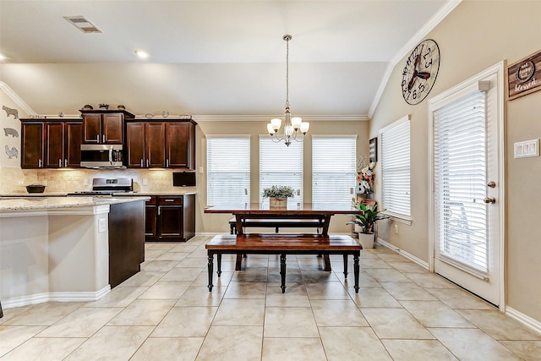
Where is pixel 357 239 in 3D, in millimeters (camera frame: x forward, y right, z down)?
(5012, 1702, 1151)

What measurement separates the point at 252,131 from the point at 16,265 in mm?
4178

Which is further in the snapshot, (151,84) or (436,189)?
(151,84)

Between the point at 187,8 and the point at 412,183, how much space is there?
368 cm

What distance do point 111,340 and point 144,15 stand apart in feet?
11.0

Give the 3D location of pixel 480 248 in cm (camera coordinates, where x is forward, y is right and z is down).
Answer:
(246, 201, 65)

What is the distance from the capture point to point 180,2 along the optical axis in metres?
2.85

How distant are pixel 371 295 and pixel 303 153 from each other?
3.46 metres

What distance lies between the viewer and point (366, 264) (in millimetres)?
3600

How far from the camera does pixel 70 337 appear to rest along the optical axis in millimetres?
1890

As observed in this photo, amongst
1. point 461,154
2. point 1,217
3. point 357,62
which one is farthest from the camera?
point 357,62

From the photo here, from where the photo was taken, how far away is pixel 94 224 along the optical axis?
250 centimetres

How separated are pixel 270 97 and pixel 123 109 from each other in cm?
293

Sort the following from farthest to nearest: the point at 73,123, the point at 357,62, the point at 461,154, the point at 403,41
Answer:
the point at 73,123, the point at 357,62, the point at 403,41, the point at 461,154

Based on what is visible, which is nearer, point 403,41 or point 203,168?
point 403,41

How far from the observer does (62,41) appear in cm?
369

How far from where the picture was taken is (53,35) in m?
3.55

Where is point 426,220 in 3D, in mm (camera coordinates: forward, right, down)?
(3352, 2029, 517)

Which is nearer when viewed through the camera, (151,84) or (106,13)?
(106,13)

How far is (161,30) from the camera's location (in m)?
3.36

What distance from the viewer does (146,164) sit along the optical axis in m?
5.16

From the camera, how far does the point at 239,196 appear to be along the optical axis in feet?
18.4

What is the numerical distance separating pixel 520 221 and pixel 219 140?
486 cm
